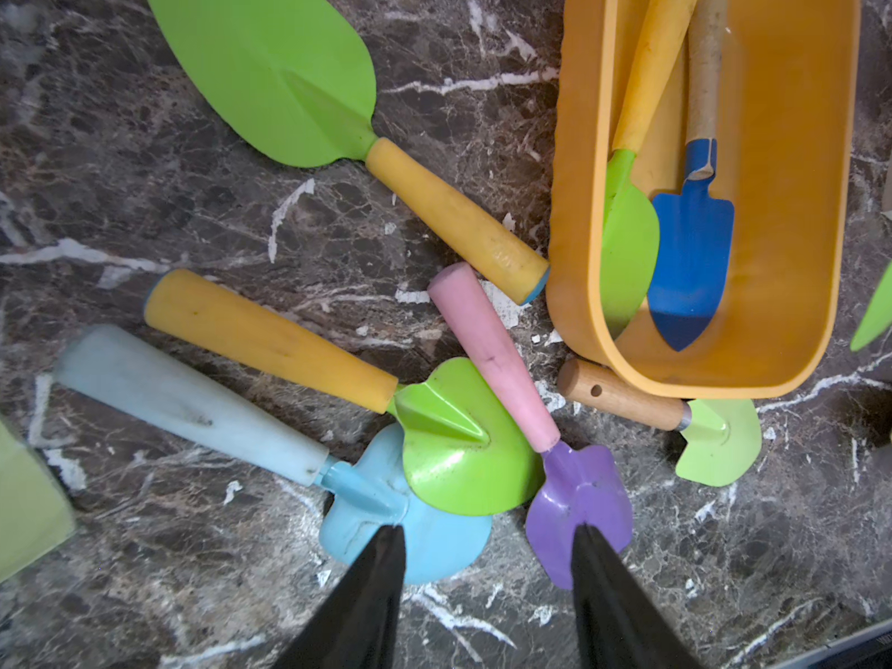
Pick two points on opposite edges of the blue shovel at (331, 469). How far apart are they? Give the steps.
Real size ≈ 19.9 cm
Opposite edges: (105, 325), (474, 560)
Size in the image = √((474 - 105)² + (560 - 325)²) = 437 px
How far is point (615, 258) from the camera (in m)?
0.228
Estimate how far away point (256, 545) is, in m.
0.182
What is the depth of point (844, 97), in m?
0.203
